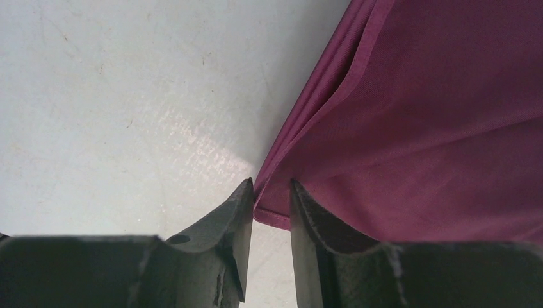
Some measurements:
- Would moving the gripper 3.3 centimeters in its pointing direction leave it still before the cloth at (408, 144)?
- no
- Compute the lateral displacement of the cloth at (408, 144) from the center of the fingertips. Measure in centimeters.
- Close to 7.5 centimeters to the right.
